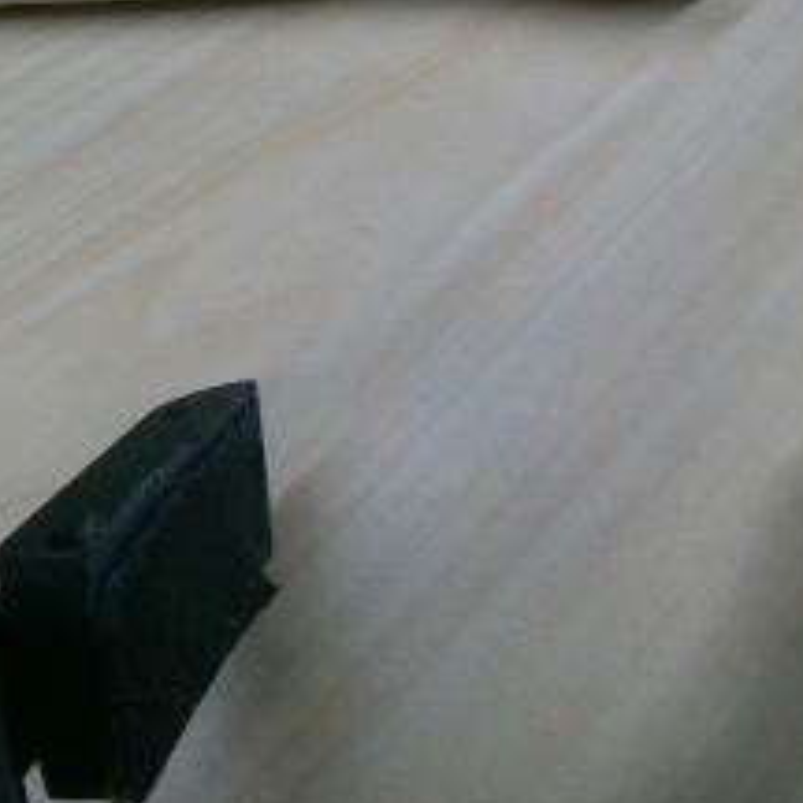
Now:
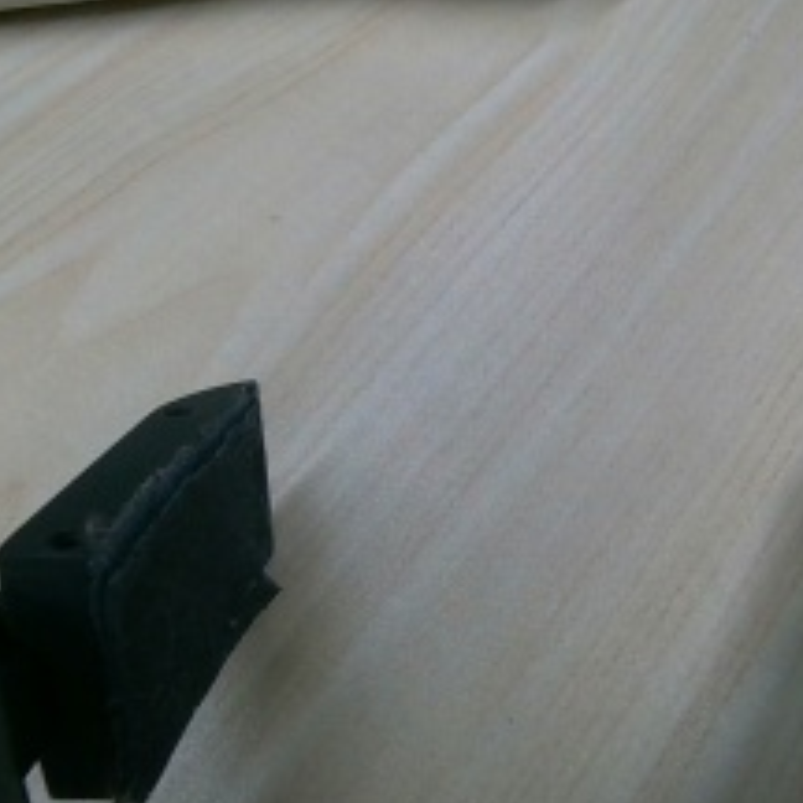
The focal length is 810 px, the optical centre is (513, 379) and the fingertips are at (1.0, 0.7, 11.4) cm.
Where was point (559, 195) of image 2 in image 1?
[653, 226]
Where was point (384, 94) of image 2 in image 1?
[481, 110]
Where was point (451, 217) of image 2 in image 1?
[542, 241]
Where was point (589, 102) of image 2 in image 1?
[689, 132]
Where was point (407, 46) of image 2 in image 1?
[506, 62]
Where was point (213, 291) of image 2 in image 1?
[299, 298]
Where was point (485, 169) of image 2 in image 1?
[578, 194]
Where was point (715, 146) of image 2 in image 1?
out of view
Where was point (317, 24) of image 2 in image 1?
[417, 33]
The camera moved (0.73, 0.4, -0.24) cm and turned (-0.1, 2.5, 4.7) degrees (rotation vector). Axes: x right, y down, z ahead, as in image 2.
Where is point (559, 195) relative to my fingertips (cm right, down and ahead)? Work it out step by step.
Same point in image 1: (653, 226)
Lens distortion: small
With the camera's turn undone = (653, 226) rotated by (0.1, -2.5, -4.7) degrees = (604, 216)
Shift in x = 604 - 559 = 45 px
Pixels from centre = 604 - 513 = 91 px
Depth = (focal length * move right - pixels from centre * move ahead) / shift = (810 * 0.73 - 91 * (-0.24)) / 45 = (591.3 - (-21.84)) / 45 = 613.14 / 45 = 13.6 cm
Right of the camera = (x - centre x) * depth / focal length = (559 - 513) * 13.6 / 810 = 0.8 cm
Down from the camera = (y - centre y) * depth / focal length = (195 - 379) * 13.6 / 810 = -3.1 cm
Offset = (right, down, depth) - fingertips = (0.8, -3.1, 13.6) - (1.0, 0.7, 11.4) = (-0.2, -3.8, 2.2) cm
Would the fingertips close on that exact spot? no
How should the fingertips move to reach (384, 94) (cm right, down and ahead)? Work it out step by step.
Same point in image 1: (481, 110)
Lens distortion: small
With the camera's turn undone = (481, 110) rotated by (0.1, -2.5, -4.7) degrees = (423, 113)
Shift in x = 423 - 384 = 39 px
Pixels from centre = 423 - 513 = -90 px
Depth = (focal length * move right - pixels from centre * move ahead) / shift = (810 * 0.73 - (-90) * (-0.24)) / 39 = (591.3 - 21.6) / 39 = 569.7 / 39 = 14.6 cm
Right of the camera = (x - centre x) * depth / focal length = (384 - 513) * 14.6 / 810 = -2.3 cm
Down from the camera = (y - centre y) * depth / focal length = (94 - 379) * 14.6 / 810 = -5.1 cm
Offset = (right, down, depth) - fingertips = (-2.3, -5.1, 14.6) - (1.0, 0.7, 11.4) = (-3.3, -5.8, 3.2) cm
Would the fingertips close on that exact spot? no
